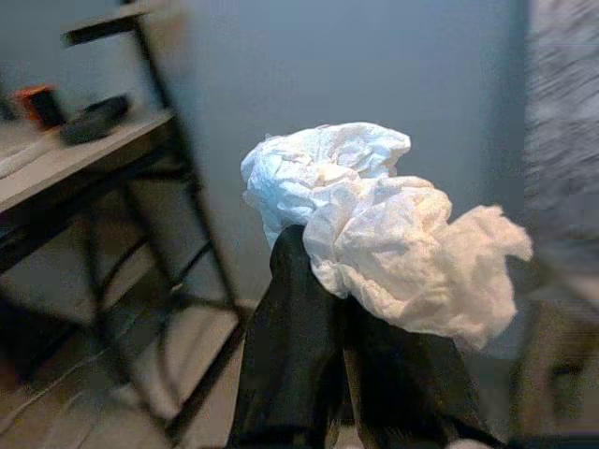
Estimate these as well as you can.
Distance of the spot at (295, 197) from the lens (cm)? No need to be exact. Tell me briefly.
Estimated at 9 centimetres.
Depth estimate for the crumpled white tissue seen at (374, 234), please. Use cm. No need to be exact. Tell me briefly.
Roughly 6 centimetres from the viewpoint.
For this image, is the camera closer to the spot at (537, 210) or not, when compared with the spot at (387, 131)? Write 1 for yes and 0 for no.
0
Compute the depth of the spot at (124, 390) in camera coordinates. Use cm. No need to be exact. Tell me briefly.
About 89 centimetres from the camera.
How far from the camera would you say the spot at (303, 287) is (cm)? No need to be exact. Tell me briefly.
Estimated at 6 centimetres.
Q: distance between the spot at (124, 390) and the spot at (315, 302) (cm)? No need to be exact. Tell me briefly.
Estimated: 101 centimetres.
